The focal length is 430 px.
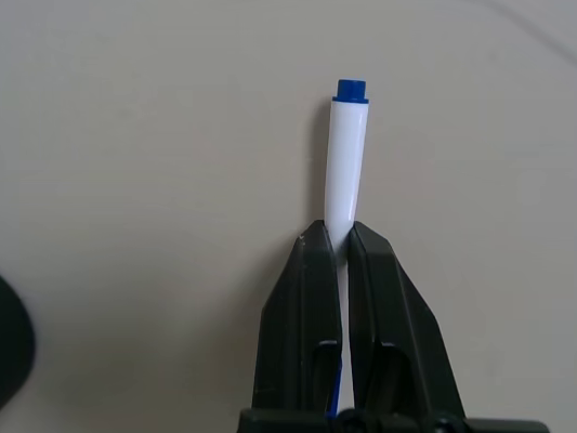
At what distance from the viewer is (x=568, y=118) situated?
0.446 ft

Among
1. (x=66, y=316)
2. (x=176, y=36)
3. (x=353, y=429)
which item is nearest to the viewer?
(x=353, y=429)

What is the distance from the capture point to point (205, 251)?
5.84 inches

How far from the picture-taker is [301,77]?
0.441 feet

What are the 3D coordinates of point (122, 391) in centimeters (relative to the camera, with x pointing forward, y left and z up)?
(16.2, 6.3, -6.6)

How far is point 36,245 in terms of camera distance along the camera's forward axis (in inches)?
5.85

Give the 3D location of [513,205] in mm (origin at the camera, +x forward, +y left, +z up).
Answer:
(143, -76, 4)

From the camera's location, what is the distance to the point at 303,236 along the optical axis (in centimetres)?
11.7

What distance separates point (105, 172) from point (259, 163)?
0.051 meters

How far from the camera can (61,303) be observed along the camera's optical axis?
0.504 feet

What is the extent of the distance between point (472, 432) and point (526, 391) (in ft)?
0.410

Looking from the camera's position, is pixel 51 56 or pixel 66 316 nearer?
pixel 51 56

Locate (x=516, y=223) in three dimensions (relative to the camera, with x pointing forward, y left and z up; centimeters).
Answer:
(14.4, -7.8, -0.2)

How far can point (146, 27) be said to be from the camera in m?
0.131

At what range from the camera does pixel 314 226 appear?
12.6 centimetres

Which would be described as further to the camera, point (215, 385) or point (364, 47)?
point (215, 385)

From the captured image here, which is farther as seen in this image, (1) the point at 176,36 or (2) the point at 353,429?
(1) the point at 176,36

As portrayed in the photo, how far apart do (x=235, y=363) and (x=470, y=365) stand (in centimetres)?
8.7

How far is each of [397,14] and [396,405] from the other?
0.361ft

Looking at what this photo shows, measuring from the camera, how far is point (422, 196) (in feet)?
0.468

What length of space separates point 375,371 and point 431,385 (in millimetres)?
13

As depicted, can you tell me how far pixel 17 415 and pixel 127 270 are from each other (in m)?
0.076

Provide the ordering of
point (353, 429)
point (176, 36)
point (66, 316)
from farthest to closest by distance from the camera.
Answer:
point (66, 316) → point (176, 36) → point (353, 429)
